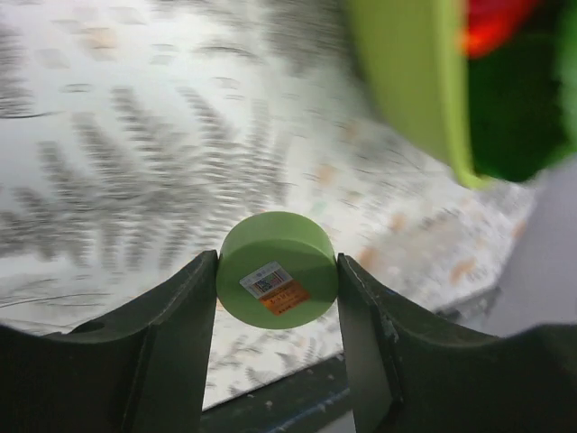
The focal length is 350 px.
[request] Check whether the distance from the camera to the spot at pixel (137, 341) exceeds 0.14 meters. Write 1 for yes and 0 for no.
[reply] 0
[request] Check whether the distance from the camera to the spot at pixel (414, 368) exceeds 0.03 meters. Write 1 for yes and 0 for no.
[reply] 1
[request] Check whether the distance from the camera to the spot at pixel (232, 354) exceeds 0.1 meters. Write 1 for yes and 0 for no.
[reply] 1
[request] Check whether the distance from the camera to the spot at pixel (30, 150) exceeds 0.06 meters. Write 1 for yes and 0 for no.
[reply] 1
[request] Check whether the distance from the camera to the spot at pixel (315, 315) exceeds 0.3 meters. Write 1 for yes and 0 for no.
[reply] 0
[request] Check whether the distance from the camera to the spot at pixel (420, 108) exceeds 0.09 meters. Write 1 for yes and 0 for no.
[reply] 1
